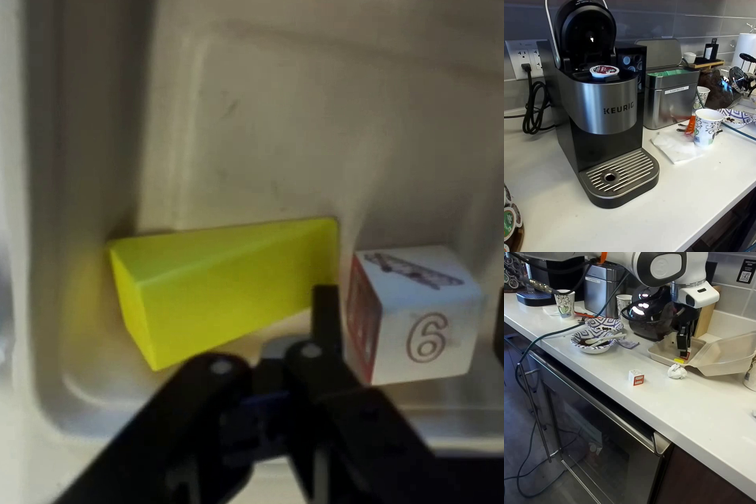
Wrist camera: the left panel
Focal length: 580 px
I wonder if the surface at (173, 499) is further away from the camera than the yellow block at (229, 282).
nope
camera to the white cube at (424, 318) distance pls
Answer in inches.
about 6.0 inches
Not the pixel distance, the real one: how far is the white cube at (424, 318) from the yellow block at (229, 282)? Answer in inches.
about 2.1 inches
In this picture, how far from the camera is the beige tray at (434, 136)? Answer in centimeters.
about 16.3 centimeters
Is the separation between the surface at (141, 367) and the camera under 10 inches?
yep
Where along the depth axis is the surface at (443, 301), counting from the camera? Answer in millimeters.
about 150 millimeters
